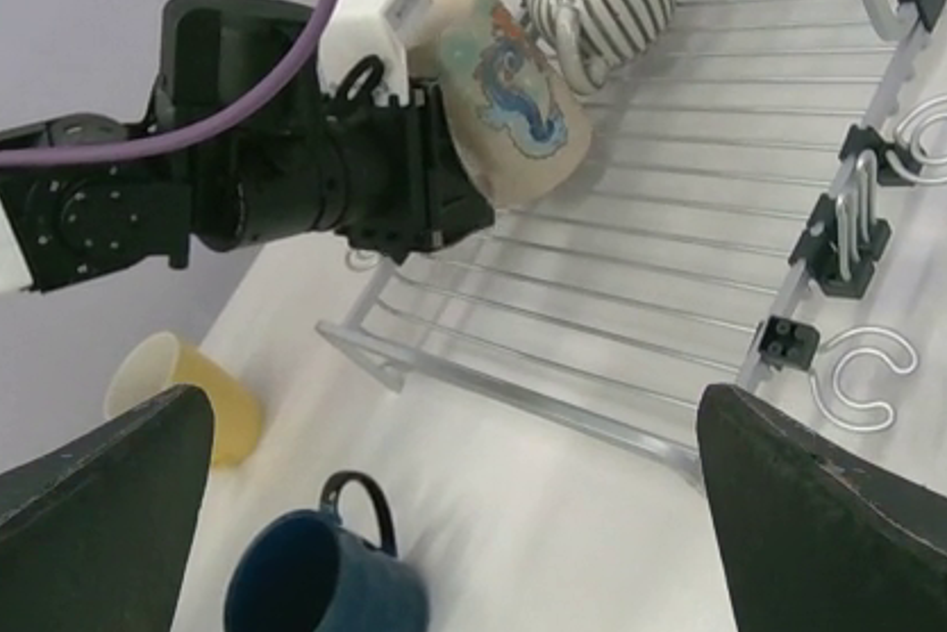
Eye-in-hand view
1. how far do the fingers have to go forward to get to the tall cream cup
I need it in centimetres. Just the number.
36.0
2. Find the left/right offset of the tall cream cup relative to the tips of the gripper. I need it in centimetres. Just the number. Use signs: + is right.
+2.7
